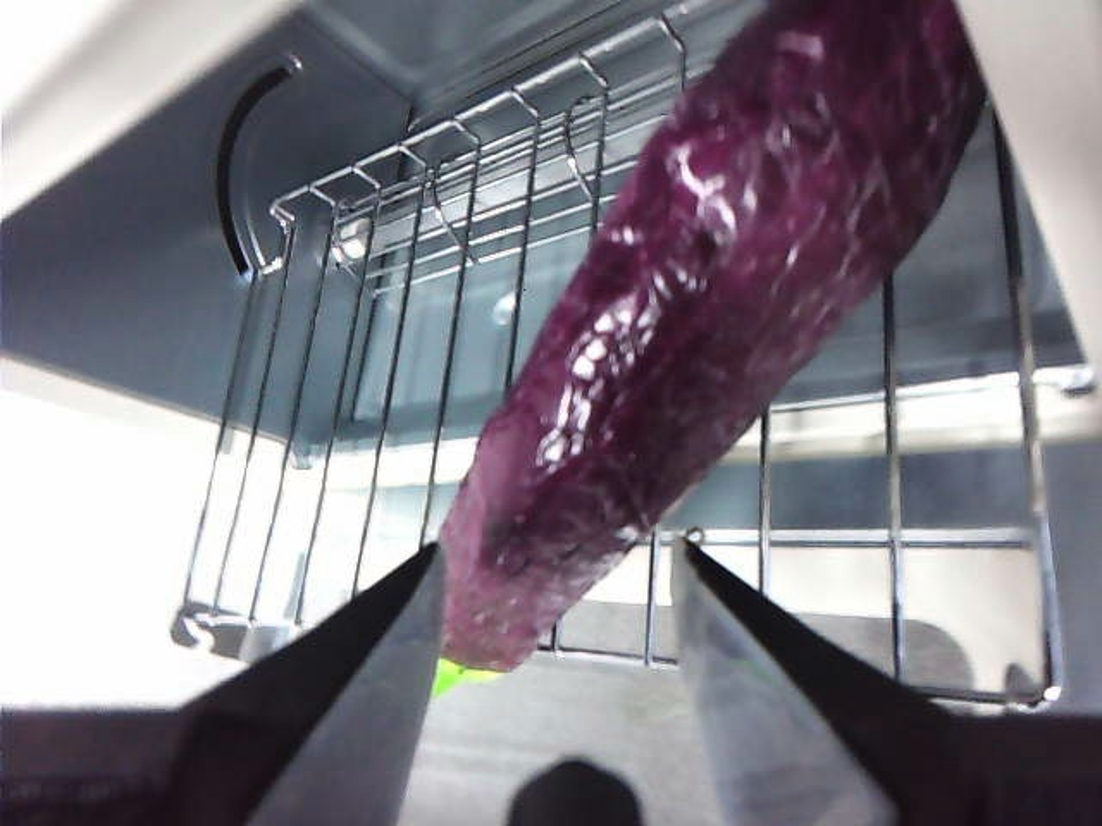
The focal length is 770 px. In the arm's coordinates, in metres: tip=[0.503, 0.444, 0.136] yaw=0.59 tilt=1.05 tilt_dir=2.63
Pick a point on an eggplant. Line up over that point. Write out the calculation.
Eggplant: at (724, 293)
Where the gripper would land: (563, 559)
Error right in the picture: about 0.043 m
Error up in the picture: about 0.027 m
Picture right, in the arm's axes = (cos(yaw), sin(yaw)) = (cos(0.59), sin(0.59)) = (0.831, 0.556)
Picture up, in the arm's axes = (-sin(yaw), cos(yaw)) = (-0.556, 0.831)
Move = error right * picture right + error up * picture up = 0.043 * (0.831, 0.556) + 0.027 * (-0.556, 0.831) = (0.021, 0.046) m
Goal = tip + move = (0.503, 0.444) + (0.021, 0.046) = (0.524, 0.490) m
Distance to move = sqrt(0.021^2 + 0.046^2) = 0.051 m
Lined up to begin with (within 0.02 m)? 0.051 >= 0.02, so no
